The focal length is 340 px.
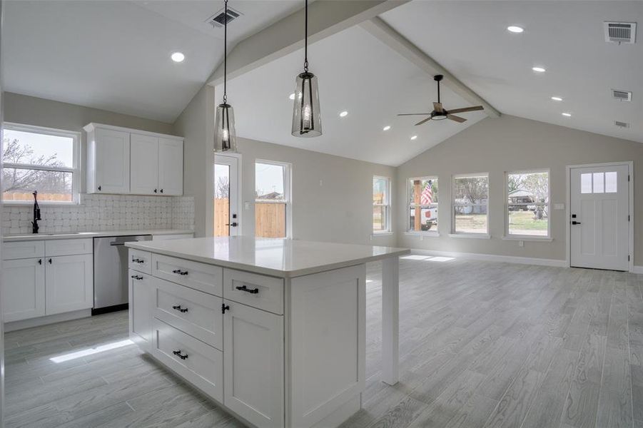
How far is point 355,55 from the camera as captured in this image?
173 inches

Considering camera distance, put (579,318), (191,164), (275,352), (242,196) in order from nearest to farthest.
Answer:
(275,352) → (579,318) → (191,164) → (242,196)

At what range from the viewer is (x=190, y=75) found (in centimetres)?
409

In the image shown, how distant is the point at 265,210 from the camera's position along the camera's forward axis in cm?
623

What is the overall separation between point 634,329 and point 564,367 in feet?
4.73

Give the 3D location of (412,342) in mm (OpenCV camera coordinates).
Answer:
(803, 1126, 2996)

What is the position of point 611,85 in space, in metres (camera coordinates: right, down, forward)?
(3.28, -1.44, 3.84)

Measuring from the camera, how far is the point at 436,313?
3.79m

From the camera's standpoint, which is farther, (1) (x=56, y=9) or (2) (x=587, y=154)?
(2) (x=587, y=154)

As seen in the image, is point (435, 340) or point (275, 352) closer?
point (275, 352)

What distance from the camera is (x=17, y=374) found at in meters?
2.42

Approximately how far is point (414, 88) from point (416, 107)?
2.48ft

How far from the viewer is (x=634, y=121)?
4.94 meters

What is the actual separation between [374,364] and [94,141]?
3.84 m

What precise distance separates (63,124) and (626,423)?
5.57 meters

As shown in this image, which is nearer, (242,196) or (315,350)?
(315,350)

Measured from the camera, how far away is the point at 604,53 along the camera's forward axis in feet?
10.2

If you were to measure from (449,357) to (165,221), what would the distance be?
4.00 m

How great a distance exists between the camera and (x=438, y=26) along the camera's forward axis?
371 centimetres

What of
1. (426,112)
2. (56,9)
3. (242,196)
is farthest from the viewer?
(426,112)

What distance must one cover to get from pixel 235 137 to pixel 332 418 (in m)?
1.96

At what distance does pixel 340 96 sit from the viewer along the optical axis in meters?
5.23

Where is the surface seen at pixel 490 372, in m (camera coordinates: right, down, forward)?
(1.21, 1.13, 2.44)
